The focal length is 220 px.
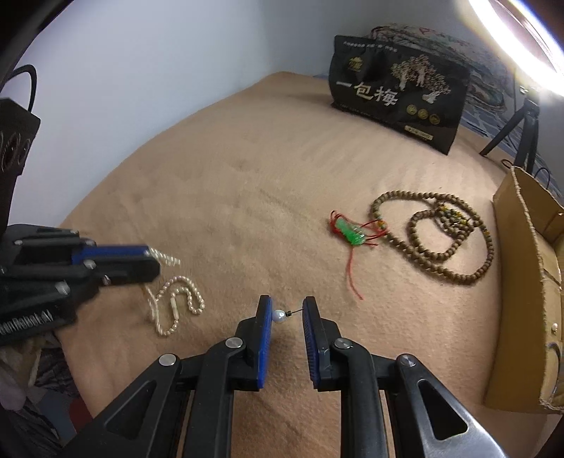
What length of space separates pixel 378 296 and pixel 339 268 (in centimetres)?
3.6

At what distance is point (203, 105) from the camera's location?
0.40 meters

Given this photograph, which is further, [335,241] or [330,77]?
[330,77]

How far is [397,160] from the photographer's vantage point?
22.9cm

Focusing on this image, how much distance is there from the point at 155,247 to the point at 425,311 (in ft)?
0.80

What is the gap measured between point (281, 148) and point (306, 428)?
0.928ft

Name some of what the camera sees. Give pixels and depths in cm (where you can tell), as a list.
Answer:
- cardboard box (529, 282)
- tan blanket (247, 197): 20.9 cm

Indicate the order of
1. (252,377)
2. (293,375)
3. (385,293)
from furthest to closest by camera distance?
1. (385,293)
2. (293,375)
3. (252,377)

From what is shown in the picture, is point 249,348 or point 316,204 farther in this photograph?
point 316,204

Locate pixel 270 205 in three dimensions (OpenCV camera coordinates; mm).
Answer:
(-13, -36, 199)

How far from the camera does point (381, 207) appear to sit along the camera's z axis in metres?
0.19

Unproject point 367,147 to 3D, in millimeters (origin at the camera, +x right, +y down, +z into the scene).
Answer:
(109, -127, 248)

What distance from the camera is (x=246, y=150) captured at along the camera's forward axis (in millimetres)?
260

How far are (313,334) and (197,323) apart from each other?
100mm

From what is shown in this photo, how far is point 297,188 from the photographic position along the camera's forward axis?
0.688 ft

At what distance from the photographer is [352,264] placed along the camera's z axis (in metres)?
0.16

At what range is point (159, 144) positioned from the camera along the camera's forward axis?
0.32 meters

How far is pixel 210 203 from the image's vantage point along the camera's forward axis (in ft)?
0.69
